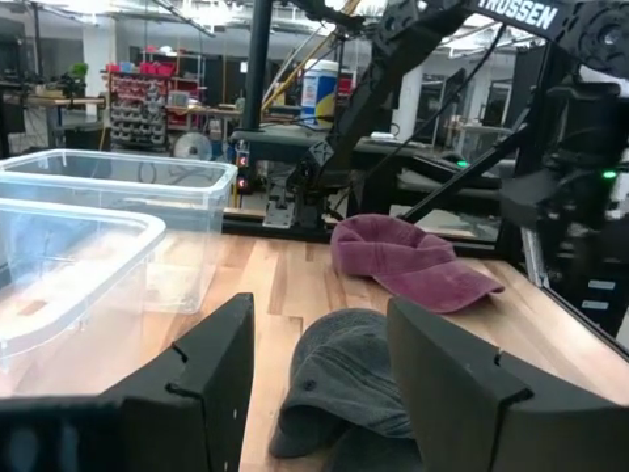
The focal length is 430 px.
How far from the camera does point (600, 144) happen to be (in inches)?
16.12

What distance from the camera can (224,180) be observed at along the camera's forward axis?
53.1cm

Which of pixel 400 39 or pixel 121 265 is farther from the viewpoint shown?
pixel 400 39

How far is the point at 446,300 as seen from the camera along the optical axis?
65.0 centimetres

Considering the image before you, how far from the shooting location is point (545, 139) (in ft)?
2.675

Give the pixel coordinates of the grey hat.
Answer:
(350,379)

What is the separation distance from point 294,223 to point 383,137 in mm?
599

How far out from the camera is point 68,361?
8.83 inches

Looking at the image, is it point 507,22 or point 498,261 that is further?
point 498,261

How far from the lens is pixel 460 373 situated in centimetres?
7.2

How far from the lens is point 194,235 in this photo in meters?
0.498

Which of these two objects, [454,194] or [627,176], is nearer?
[627,176]

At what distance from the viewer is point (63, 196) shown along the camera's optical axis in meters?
0.467

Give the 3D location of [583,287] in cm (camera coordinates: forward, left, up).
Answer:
(93.7, -57.4, -11.1)

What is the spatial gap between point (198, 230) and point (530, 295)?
560 mm

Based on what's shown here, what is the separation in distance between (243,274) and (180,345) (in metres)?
0.614

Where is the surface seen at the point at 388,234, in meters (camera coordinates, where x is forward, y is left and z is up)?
(0.783, -0.133, 0.003)

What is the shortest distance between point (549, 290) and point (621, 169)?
0.401 m
